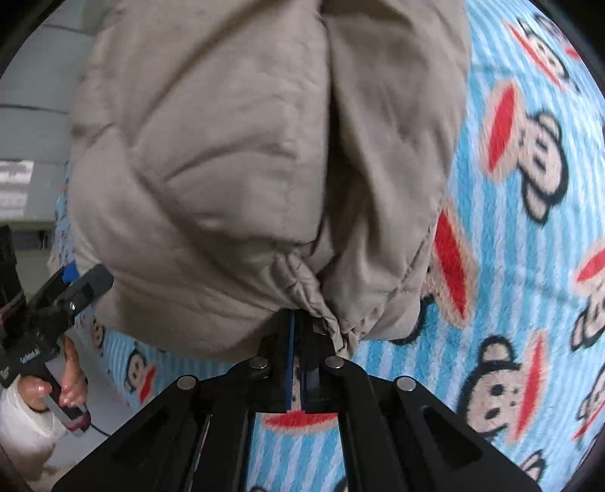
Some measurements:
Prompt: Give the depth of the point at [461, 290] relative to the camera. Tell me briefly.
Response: Measured from the camera, the point at [461, 290] is 10.2 centimetres away.

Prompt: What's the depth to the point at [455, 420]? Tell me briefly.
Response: The z-distance from the camera to the point at [455, 420] is 4.4 centimetres.

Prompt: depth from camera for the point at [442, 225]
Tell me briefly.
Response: From the lens, the point at [442, 225] is about 10.6 centimetres away.

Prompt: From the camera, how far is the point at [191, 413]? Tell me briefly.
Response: In camera coordinates, the point at [191, 413] has a depth of 5.4 centimetres.

